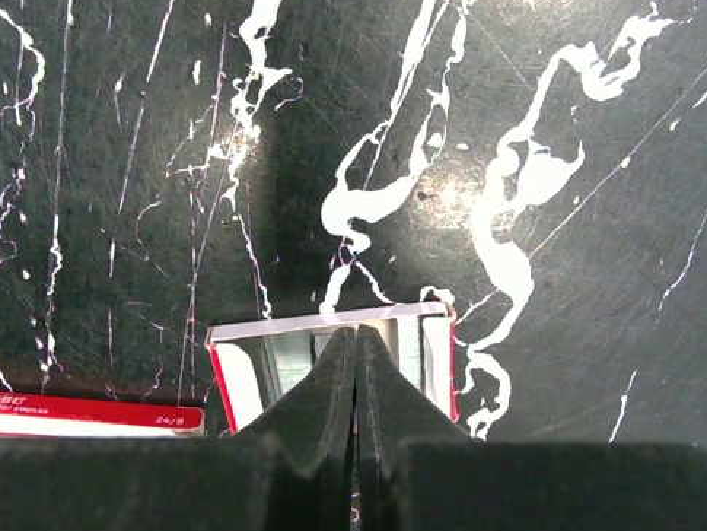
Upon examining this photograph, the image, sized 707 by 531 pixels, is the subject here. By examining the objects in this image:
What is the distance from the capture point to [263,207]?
0.496ft

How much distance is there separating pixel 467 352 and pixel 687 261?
6.9cm

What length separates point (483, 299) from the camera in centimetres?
16.6

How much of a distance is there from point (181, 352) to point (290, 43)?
0.09 m

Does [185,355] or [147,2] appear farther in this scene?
[185,355]

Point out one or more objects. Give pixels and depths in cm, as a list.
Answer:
- red box sleeve (79, 415): 16.9 cm
- open red-and-white staple box tray (289, 359): 16.6 cm

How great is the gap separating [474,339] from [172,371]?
0.09 meters

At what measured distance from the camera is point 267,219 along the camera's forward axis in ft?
0.50

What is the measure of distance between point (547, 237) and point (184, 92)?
0.335 feet

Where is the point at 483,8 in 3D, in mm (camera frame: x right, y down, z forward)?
(30, -59, 131)

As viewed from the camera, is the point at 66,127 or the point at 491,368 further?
the point at 491,368

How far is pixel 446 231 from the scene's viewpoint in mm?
156

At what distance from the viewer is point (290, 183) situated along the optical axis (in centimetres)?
14.8

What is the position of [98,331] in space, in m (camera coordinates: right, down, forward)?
(-0.074, 0.019, 0.166)

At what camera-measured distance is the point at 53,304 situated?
162 mm

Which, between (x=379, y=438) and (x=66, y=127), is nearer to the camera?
(x=379, y=438)

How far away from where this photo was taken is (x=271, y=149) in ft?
0.47

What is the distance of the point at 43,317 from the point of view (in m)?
0.16
